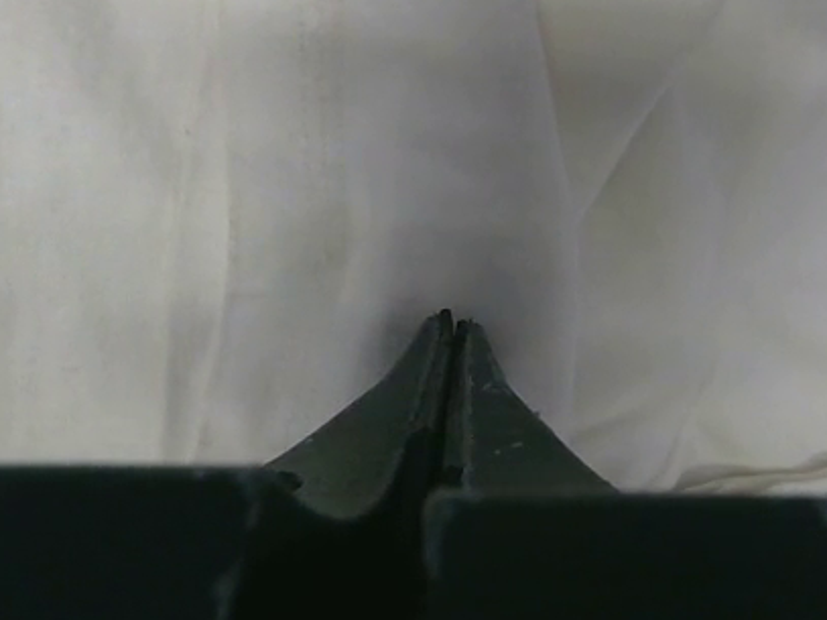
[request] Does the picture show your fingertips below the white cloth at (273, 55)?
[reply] yes
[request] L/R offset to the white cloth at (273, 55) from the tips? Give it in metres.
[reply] 0.03 to the left
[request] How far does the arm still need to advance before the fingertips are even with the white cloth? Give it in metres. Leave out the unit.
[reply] 0.03
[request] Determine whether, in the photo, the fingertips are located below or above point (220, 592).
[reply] above
